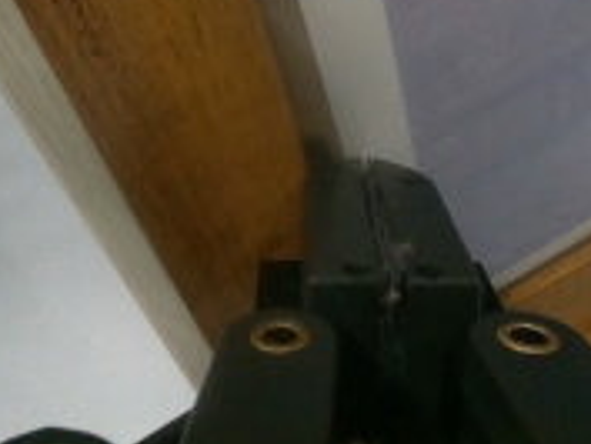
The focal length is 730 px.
> Which one is deeper in the image, the surface at (131, 51) or the surface at (268, 205)?
surface at (268, 205)
> Which one is deeper in the image, the surface at (459, 275) or the surface at (111, 282)?
surface at (111, 282)
> Give me the depth of the surface at (399, 272). Use cm. No need to be exact. Digits only.
8
> I want to know how far the surface at (198, 71) is from the camera. Use cm. No need to be exact. Digits only.
8
